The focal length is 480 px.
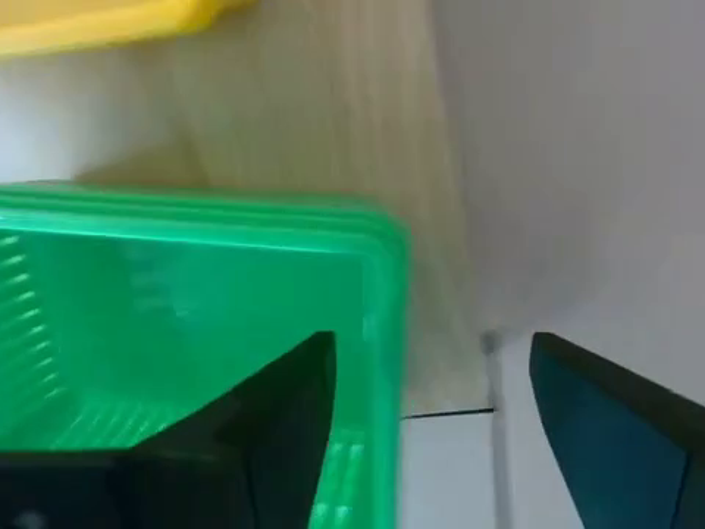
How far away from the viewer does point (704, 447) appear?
54mm

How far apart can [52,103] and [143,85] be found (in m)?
0.047

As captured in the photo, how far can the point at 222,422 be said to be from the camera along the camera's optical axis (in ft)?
0.216

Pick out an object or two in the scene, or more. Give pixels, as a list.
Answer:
- bright green rim wall [387,338]

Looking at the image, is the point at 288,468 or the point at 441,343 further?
the point at 441,343

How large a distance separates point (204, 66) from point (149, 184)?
58 mm

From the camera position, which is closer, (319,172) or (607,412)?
(607,412)

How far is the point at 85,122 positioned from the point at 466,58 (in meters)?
0.169

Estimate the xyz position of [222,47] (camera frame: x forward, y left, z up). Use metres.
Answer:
(0.192, 0.051, 0.085)

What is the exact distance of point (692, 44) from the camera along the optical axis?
0.179 m

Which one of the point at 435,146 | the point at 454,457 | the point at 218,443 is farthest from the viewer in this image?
the point at 454,457

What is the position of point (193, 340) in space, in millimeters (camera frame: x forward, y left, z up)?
(244, 79, -38)

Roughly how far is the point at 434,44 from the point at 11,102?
0.622ft

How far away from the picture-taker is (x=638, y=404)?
0.218 ft

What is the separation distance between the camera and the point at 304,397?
0.261 ft

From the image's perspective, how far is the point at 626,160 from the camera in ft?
0.647

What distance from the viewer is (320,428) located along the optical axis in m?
0.091

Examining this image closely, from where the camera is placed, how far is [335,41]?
0.578 feet
